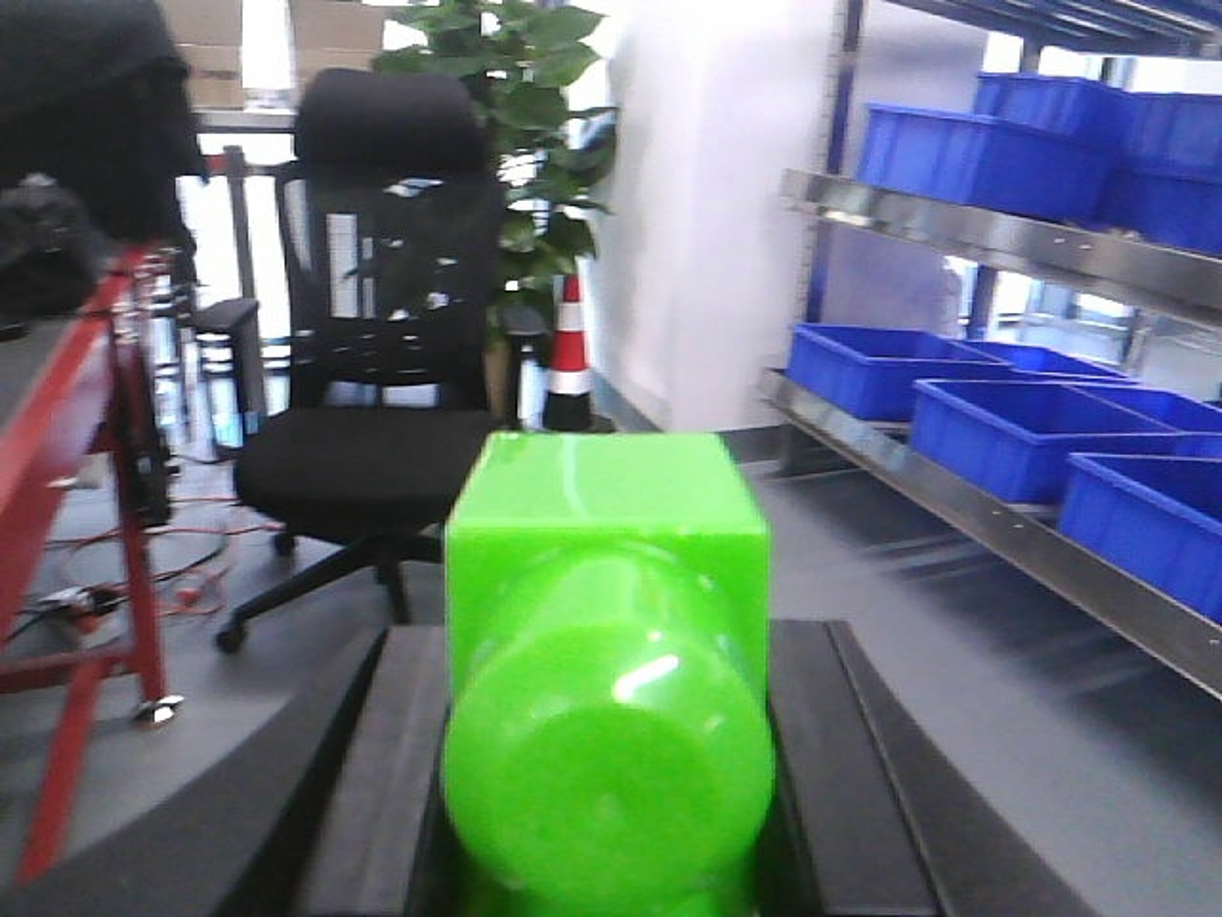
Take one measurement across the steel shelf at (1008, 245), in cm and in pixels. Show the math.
Actual size ≈ 10.2 cm
Edges: (1002, 271), (1015, 217)
Size in the image = sqrt((1015 - 1002)^2 + (271 - 217)^2) = 56 px
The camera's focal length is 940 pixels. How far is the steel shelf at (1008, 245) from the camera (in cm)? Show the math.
Distance from the camera = focal length * actual size / size in the image = 940 * 10.2 / 56 = 171.2 cm
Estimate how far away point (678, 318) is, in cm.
251.5
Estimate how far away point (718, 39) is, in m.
2.283
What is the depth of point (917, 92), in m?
2.458
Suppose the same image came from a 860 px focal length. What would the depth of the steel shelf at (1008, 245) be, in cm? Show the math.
Distance from the camera = focal length * actual size / size in the image = 860 * 10.2 / 56 = 156.6 cm
